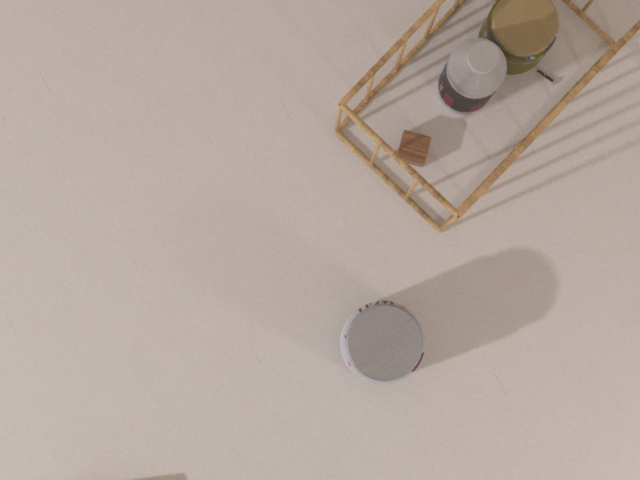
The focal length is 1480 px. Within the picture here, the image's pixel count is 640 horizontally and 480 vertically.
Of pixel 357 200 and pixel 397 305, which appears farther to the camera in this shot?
pixel 357 200

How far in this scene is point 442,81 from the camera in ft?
4.950

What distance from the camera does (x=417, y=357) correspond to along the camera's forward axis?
4.729 feet

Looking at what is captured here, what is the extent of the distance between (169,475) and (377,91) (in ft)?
1.496

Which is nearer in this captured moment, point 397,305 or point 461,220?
point 397,305

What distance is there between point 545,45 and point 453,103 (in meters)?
0.115

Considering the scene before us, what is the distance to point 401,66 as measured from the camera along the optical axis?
5.124 ft

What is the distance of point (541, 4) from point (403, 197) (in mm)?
245

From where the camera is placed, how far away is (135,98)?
1562mm

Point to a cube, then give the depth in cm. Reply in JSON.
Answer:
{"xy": [414, 148], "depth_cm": 153.3}

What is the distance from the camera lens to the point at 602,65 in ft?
4.553

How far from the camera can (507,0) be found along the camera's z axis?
57.87 inches

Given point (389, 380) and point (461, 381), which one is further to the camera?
point (461, 381)

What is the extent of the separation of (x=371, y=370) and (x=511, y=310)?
0.638 ft

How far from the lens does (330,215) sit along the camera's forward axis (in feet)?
5.105

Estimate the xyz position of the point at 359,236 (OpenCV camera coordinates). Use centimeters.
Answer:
(4.1, -0.4, 155.5)

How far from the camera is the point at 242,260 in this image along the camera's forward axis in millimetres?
1551

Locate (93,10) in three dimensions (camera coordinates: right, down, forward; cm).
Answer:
(-24.0, -24.3, 156.9)
